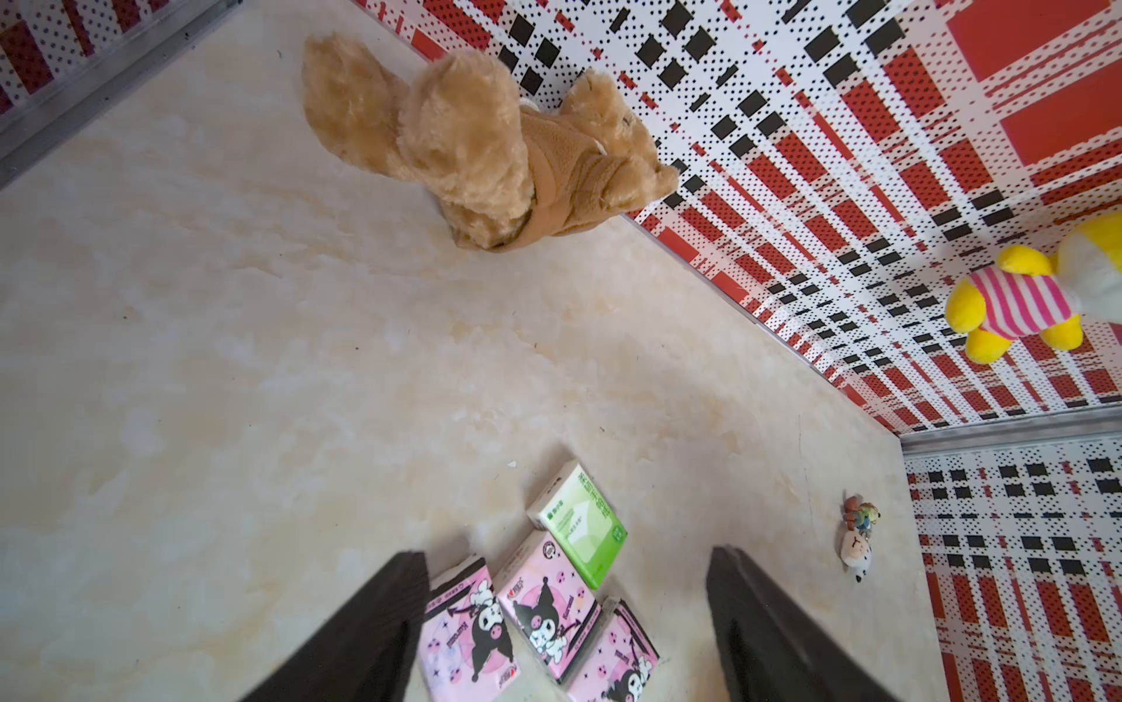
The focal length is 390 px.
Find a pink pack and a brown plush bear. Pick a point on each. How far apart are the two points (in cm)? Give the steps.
Pink pack: pixel (551, 605), depth ≈ 27.5 cm
Brown plush bear: pixel (527, 174), depth ≈ 27.4 cm
Gap across the image ≈ 28.3 cm
Depth gap = 27.5 − 27.4 = 0.1 cm
Straight-line distance = √(gap across the image² + depth gap²) = √(28.3² + 0.1²) = 28.3 cm
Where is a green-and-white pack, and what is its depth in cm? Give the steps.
Pixel: (570, 510)
Edge pixels: (549, 484), (615, 559)
Size in pixels = √((615 − 549)² + (559 − 484)²) = 100 px
True size ≈ 7.7 cm
Depth = focal length × true size / size in pixels = 390 × 7.7 / 100 = 30.0 cm
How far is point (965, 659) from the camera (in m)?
0.659
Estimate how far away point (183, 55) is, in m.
0.277
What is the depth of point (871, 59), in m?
0.351
